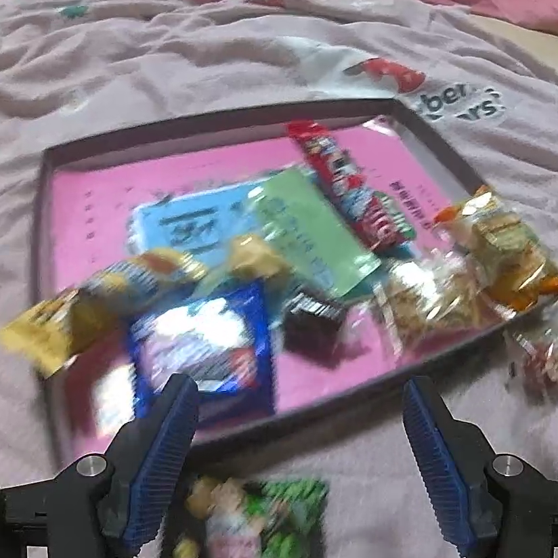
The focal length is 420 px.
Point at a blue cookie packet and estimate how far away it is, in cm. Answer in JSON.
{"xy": [217, 341], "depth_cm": 18.4}
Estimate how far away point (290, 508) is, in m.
0.15
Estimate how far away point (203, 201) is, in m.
0.28
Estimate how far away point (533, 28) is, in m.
0.85
